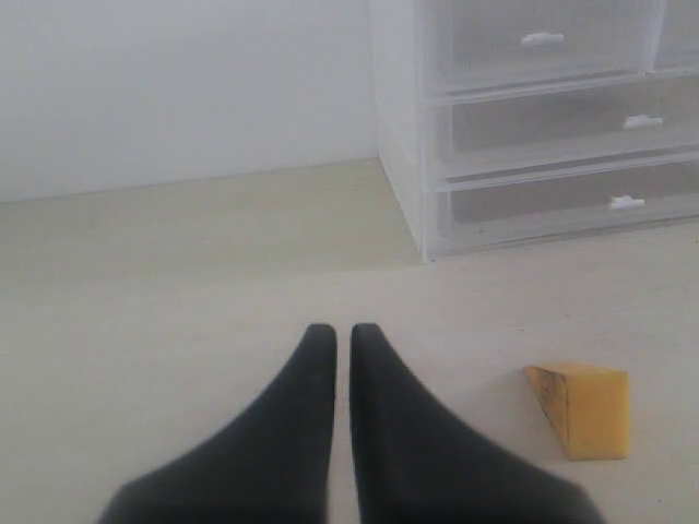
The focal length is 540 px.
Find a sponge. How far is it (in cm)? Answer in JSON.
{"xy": [583, 408], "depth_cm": 29.8}
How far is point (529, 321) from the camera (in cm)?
40.5
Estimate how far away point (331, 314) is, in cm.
43.2
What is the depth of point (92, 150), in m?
0.65
